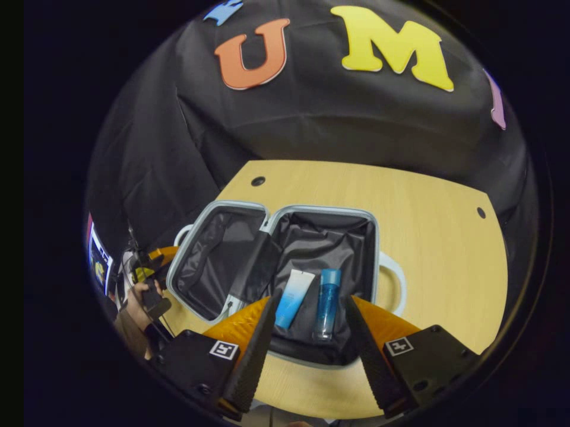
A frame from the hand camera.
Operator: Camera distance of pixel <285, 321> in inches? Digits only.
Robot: 10.7
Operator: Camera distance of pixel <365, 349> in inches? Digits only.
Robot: 2.6
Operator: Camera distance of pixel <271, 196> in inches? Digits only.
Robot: 23.6
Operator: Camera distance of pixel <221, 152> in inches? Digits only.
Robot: 39.5
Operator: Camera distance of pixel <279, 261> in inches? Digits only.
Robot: 15.2
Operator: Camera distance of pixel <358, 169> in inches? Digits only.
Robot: 23.1
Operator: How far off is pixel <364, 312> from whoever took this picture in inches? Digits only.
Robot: 4.2
